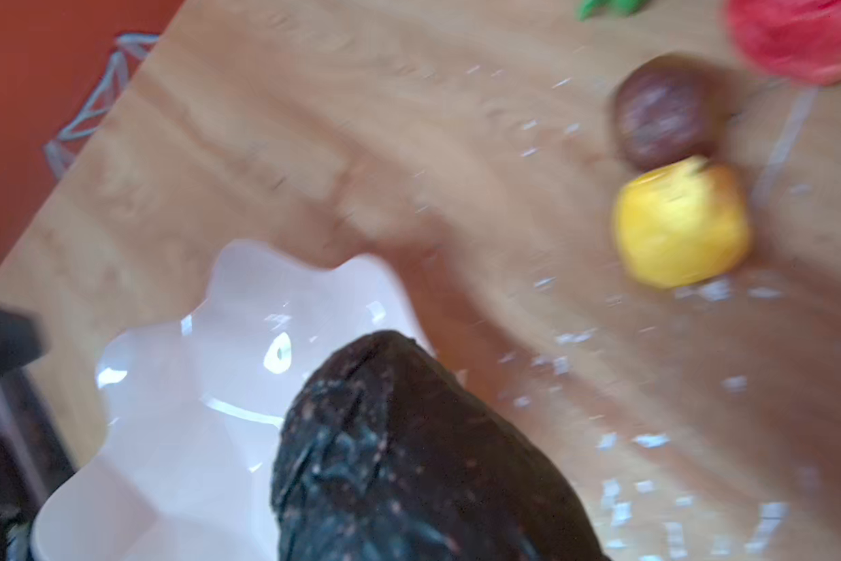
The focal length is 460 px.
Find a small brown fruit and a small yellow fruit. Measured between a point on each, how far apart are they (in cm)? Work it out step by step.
Small brown fruit: pixel (670, 102), depth: about 21.2 cm
Small yellow fruit: pixel (679, 210), depth: about 18.9 cm
Offset in the image plane: about 5.2 cm
Depth offset = 21.2 - 18.9 = 2.3 cm
Total distance = sqrt(offset in the image plane^2 + depth offset^2) = sqrt(5.2^2 + 2.3^2) = 5.7 cm
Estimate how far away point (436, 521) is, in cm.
6.2
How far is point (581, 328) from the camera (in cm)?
24.4
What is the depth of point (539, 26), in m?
0.31
